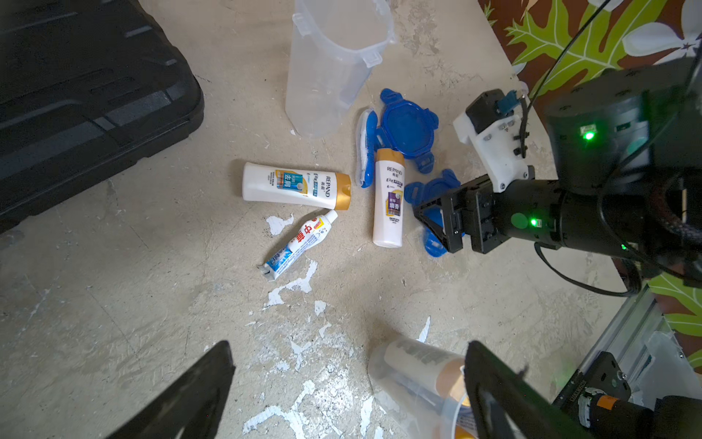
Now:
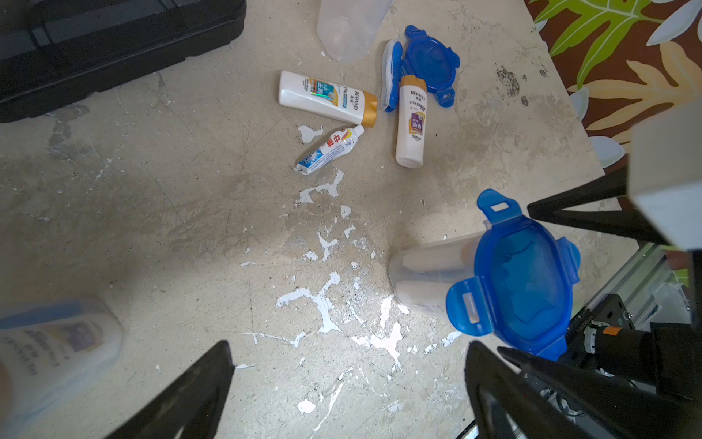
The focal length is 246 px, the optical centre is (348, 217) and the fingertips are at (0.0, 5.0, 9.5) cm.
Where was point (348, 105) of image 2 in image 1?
[319, 192]
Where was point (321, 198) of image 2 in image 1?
[293, 296]
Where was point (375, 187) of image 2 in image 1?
[352, 274]
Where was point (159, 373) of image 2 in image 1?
out of view
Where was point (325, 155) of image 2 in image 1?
[295, 252]
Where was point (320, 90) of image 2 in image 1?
[287, 183]
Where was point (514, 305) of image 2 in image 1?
out of view
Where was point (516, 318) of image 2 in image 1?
out of view
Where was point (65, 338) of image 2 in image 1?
out of view
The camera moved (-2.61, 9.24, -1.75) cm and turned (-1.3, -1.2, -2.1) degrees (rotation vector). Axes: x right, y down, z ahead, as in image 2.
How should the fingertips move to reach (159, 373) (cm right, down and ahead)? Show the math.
In image 1: out of view, so can't triangulate
Estimated depth ≈ 21.1 cm
Right of the camera ≈ -16.3 cm
Down from the camera ≈ 12.6 cm
From the fingertips = (right, down, depth) - fingertips = (-16.3, 12.6, 21.1) - (0.0, 5.0, 9.5) = (-16.3, 7.6, 11.6) cm
Between the fingers? no
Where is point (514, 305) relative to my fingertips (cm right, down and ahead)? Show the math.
In image 1: out of view, so can't triangulate
Estimated depth ≈ 16.0 cm
Right of the camera ≈ 10.8 cm
Down from the camera ≈ 5.4 cm
From the fingertips = (right, down, depth) - fingertips = (10.8, 5.4, 16.0) - (0.0, 5.0, 9.5) = (10.8, 0.4, 6.5) cm
Between the fingers? no
